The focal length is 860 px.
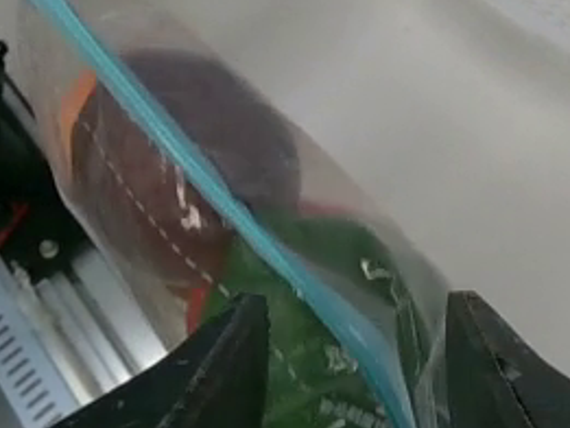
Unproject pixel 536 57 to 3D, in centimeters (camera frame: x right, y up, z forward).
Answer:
(19.1, 11.9, 63.2)

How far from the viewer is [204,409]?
95mm

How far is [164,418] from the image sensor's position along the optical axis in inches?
3.58

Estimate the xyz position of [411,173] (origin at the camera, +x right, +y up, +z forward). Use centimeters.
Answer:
(9.3, 3.0, 61.9)

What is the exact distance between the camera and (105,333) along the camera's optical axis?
2.064ft

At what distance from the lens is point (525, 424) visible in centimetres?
8.8

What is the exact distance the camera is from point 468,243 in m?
0.58

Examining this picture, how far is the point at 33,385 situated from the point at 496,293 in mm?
331

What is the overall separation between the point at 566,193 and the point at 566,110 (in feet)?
0.22

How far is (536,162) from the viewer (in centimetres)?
59.6

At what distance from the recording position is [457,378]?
0.14 metres

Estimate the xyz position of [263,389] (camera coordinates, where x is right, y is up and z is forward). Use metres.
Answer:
(-0.003, -0.030, 0.146)

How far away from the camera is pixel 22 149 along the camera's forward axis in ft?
2.23

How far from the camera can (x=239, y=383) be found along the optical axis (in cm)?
11.8

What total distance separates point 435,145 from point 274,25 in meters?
0.18
